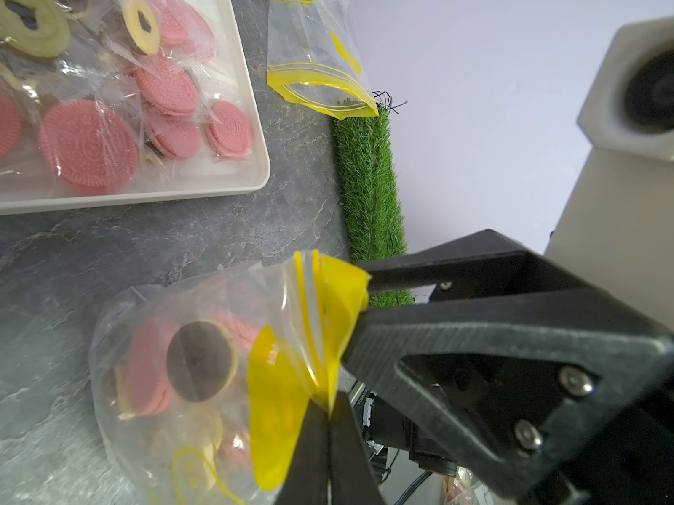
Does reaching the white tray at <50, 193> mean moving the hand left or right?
left

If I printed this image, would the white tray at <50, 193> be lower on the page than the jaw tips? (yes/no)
no

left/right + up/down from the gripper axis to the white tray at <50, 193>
left by 143 mm / up by 45 mm

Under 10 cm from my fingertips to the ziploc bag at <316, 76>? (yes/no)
no

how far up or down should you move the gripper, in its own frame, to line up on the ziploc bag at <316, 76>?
up by 107 mm

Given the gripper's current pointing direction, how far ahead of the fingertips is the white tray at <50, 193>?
84 mm

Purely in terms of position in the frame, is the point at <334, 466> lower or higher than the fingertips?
lower

